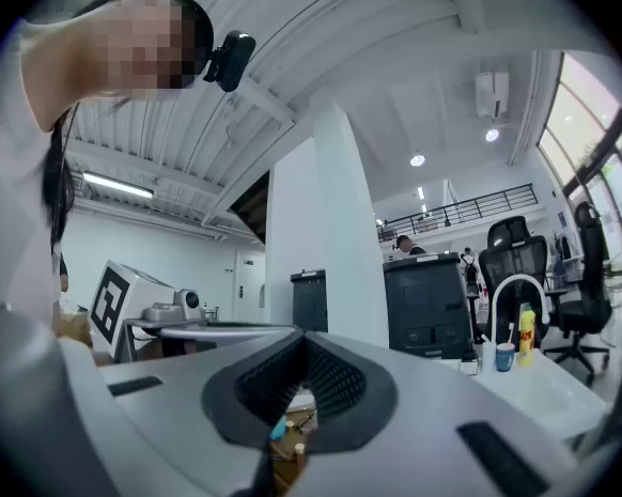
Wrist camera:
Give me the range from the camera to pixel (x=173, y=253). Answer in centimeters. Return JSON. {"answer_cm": 283.6}
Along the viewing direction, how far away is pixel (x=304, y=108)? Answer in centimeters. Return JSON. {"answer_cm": 125.2}
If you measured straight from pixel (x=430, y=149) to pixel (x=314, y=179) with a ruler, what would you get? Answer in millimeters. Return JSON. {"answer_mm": 4705}
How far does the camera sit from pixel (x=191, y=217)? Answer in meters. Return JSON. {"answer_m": 2.993}
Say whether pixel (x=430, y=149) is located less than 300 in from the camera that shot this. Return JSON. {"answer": true}
